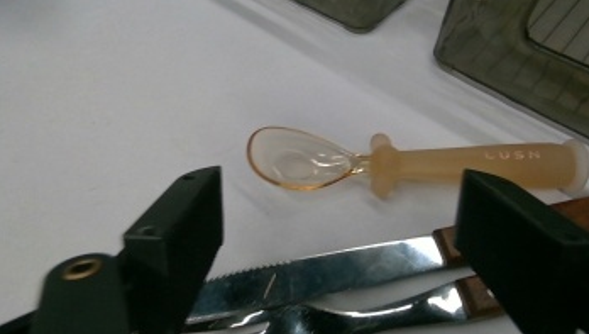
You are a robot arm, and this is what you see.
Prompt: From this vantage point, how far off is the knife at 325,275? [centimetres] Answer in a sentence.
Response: From the viewpoint of this photo, the knife at 325,275 is 13.0 centimetres away.

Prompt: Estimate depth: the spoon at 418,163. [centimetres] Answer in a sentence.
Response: The spoon at 418,163 sits 14.4 centimetres from the camera.

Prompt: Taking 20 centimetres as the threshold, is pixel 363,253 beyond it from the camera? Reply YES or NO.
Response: NO

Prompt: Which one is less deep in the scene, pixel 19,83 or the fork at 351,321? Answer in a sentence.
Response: Checking pixel 19,83 against the fork at 351,321, the one with less depth is the fork at 351,321.

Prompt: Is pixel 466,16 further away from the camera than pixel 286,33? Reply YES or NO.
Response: NO

